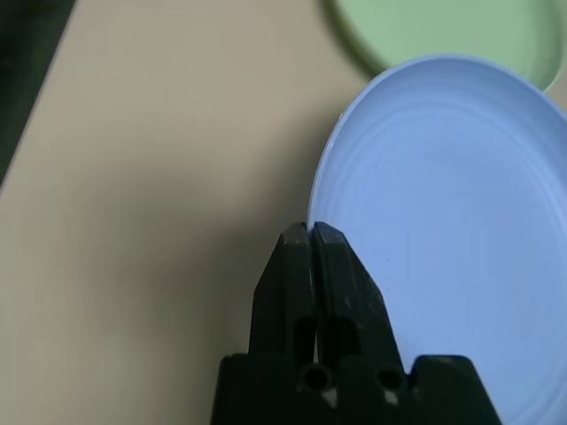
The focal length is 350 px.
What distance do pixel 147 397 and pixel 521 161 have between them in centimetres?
22.8

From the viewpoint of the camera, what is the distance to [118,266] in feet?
0.599

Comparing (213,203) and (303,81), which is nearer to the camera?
(213,203)

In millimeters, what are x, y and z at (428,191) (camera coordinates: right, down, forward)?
(70, -11, 170)

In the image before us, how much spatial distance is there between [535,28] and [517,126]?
16.1 cm

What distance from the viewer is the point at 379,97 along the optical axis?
0.155 metres

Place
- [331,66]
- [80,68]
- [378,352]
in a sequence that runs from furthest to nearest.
1. [331,66]
2. [80,68]
3. [378,352]

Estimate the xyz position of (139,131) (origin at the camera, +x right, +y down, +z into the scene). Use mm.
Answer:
(-85, -48, 205)

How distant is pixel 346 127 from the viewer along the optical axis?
148mm

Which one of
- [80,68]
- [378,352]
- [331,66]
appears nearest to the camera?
[378,352]

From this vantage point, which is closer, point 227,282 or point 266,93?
point 227,282

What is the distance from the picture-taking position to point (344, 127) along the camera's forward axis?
0.483 ft

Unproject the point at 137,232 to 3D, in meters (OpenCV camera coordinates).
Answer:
(-0.079, 0.010, 0.189)

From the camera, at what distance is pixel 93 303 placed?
0.576ft

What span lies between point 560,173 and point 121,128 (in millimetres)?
243

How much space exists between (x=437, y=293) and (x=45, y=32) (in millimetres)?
276

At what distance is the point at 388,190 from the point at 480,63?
7.2 centimetres

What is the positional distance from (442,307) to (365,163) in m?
0.077

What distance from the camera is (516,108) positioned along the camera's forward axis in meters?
0.175

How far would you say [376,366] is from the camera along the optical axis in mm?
63

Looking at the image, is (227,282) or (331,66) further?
(331,66)

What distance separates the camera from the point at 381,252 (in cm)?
15.9

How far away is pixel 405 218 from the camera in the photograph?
0.165 m
